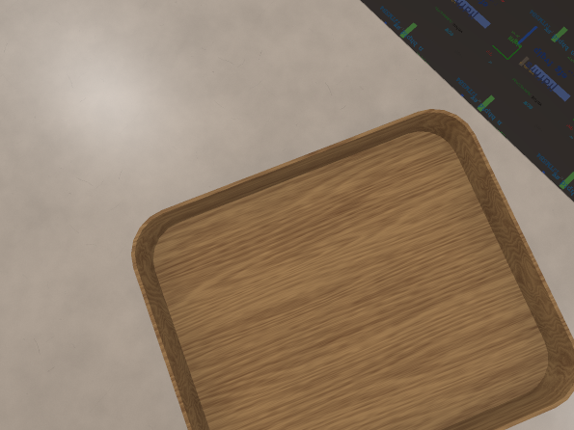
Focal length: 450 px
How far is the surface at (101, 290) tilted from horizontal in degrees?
0°.
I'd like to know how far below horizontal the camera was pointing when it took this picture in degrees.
78°.
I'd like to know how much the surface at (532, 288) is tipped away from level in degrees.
90°.
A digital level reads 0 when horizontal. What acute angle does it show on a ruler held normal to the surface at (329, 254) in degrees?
90°.
